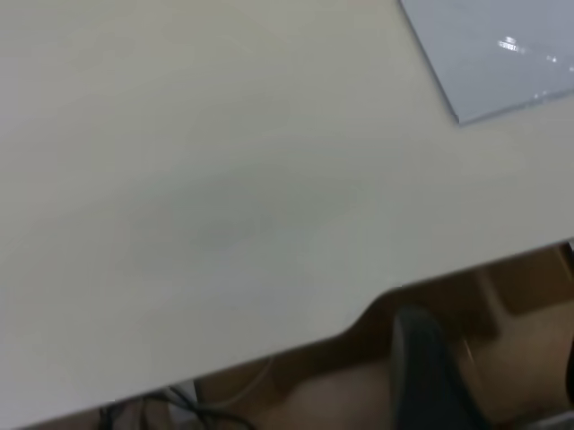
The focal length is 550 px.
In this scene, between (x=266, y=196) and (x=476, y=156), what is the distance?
198mm

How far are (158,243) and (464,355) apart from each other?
3.096 feet

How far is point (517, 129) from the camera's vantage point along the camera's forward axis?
1.707ft

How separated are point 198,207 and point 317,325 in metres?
0.15

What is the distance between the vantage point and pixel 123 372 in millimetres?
454

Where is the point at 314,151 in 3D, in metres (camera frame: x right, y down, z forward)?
(0.020, -0.066, 0.515)

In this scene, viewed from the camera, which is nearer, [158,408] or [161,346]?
[161,346]

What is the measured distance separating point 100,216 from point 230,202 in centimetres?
11.7

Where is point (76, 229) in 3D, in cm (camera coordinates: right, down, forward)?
(-19.3, 0.7, 49.3)

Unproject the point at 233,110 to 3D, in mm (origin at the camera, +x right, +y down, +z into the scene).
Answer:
(-57, -107, 529)

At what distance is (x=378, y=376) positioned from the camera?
121.3 centimetres

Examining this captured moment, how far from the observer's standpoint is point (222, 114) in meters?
0.53

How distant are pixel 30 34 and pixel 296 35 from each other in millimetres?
267

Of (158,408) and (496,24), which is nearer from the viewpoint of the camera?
(496,24)

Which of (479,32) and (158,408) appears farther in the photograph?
(158,408)

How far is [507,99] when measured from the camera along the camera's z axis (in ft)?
1.74

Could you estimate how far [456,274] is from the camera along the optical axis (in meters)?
0.48

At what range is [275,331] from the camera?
0.46 m

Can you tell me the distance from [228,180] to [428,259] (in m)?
0.19

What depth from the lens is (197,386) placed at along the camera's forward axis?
1.21m

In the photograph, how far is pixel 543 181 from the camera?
0.50 m
